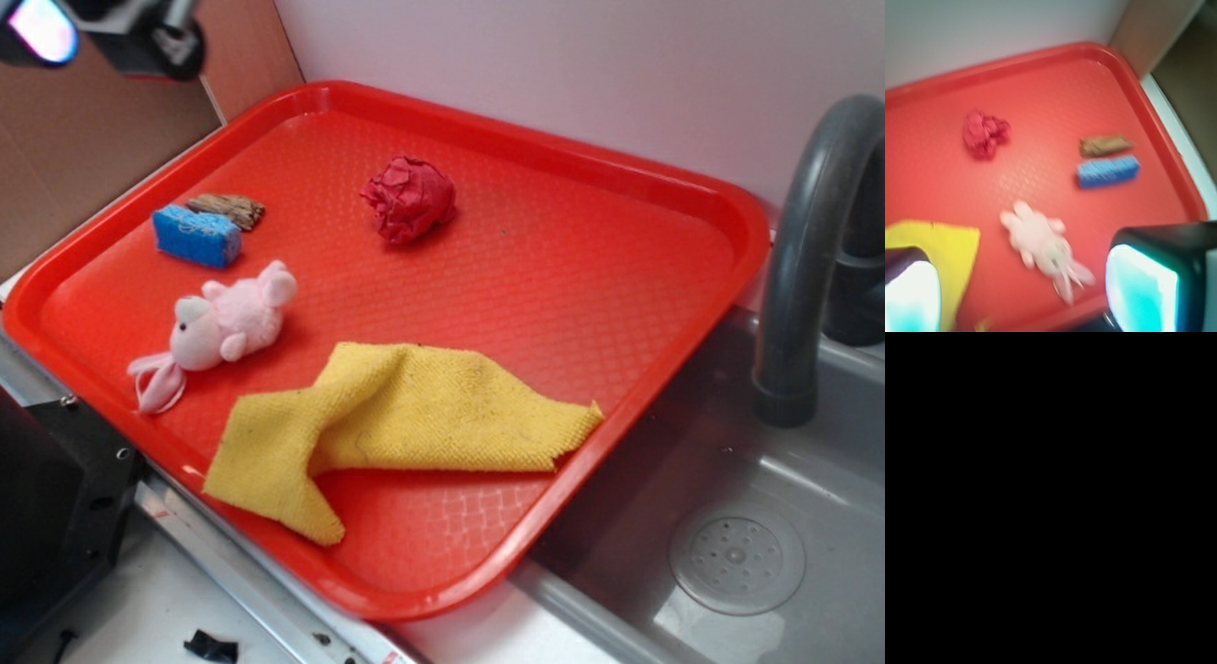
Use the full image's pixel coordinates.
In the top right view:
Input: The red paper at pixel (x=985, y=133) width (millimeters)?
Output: I'd estimate 52 mm.
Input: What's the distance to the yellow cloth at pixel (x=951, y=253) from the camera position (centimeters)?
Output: Approximately 24.8 cm.
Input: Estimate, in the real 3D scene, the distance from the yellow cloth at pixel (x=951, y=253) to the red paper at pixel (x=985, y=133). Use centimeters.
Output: approx 14.3 cm
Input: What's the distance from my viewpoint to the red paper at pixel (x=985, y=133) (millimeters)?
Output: Roughly 274 mm from the viewpoint.
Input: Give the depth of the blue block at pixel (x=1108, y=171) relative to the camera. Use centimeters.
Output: Close to 26.7 cm.
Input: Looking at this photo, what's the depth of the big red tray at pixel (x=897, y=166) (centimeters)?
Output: Around 27.7 cm.
